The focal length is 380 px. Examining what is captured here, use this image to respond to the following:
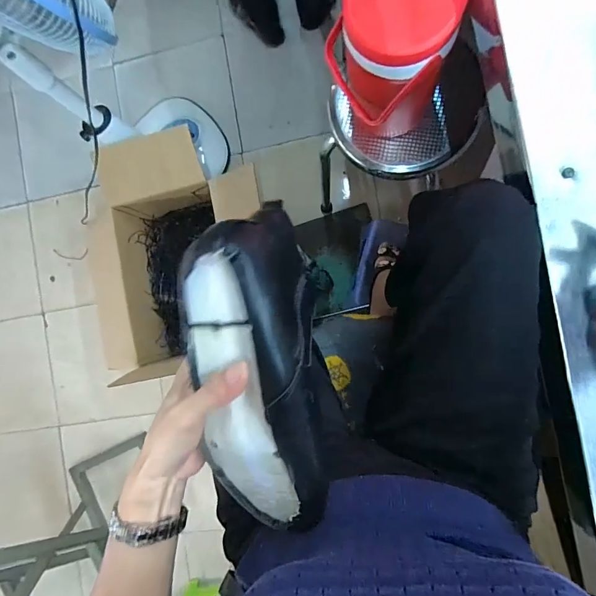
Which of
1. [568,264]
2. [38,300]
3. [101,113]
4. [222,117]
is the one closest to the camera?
[568,264]

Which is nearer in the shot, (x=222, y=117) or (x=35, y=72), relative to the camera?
(x=35, y=72)

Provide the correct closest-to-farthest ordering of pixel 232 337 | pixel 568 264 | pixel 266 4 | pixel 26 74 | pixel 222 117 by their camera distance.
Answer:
1. pixel 232 337
2. pixel 568 264
3. pixel 26 74
4. pixel 266 4
5. pixel 222 117

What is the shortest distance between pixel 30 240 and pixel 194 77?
814 millimetres

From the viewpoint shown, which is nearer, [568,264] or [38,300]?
[568,264]

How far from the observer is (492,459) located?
38.8 centimetres

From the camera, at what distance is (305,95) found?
3.969 feet

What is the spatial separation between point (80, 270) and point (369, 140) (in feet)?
3.743

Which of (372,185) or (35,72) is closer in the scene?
(35,72)

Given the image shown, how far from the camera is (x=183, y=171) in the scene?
1.008 m

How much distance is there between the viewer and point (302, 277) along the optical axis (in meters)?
0.353

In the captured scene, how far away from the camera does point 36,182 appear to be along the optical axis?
141.8 cm

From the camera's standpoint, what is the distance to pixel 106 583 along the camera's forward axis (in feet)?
0.956

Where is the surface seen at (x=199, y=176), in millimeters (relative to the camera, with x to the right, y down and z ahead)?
(-263, -325, 1023)

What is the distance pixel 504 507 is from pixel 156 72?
146.0 centimetres

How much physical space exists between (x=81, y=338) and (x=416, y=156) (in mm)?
1286

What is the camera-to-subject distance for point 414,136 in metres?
0.688

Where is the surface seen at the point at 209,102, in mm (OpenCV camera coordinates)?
(-288, -638, 1246)

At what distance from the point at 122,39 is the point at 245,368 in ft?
4.861

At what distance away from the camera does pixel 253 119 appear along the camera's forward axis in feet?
4.064

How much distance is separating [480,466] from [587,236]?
0.259 m

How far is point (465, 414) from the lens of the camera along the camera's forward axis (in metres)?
0.404

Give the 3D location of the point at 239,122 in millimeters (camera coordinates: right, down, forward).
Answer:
(-190, -571, 1240)
